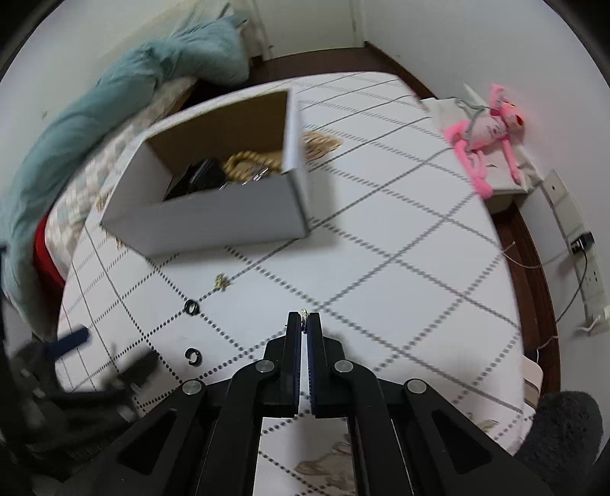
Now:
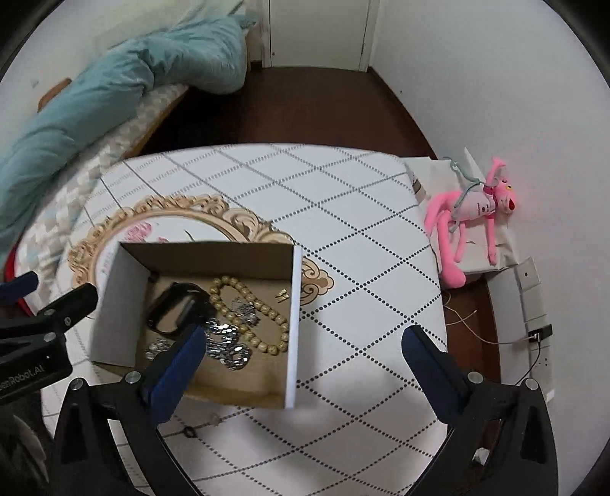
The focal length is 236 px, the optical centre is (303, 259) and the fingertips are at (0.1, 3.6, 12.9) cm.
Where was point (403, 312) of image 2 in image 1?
[416, 156]
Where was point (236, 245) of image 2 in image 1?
[237, 105]
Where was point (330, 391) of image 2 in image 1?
[354, 228]
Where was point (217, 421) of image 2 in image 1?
[223, 284]
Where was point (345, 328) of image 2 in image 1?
[359, 171]
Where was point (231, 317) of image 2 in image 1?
[245, 177]
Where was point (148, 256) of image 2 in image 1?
[168, 149]
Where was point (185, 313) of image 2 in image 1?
[201, 173]
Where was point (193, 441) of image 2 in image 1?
[195, 319]
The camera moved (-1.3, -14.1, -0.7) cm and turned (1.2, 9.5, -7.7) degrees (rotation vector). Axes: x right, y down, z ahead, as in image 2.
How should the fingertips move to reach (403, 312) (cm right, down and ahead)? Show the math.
In image 1: (416, 156)
Lens distortion: too large to triangulate
Depth ≈ 23.0 cm
Right of the camera ≈ 10.7 cm
Down from the camera ≈ 5.6 cm
From the fingertips = (right, down, depth) − fingertips = (10.7, 5.6, 23.0) − (0.1, 3.6, 12.9) = (10.6, 2.0, 10.1) cm
Would closing now pinch that exact spot? no
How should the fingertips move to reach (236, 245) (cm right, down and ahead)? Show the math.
In image 1: (237, 105)
Lens distortion: too large to triangulate
Depth ≈ 18.2 cm
Right of the camera = (x − centre x) × depth / focal length = (236 − 303) × 18.2 / 236 = -5.2 cm
Down from the camera = (y − centre y) × depth / focal length = (245 − 259) × 18.2 / 236 = -1.1 cm
From the fingertips = (right, down, depth) − fingertips = (-5.2, -1.1, 18.2) − (0.1, 3.6, 12.9) = (-5.3, -4.7, 5.3) cm
Would closing now pinch that exact spot? no
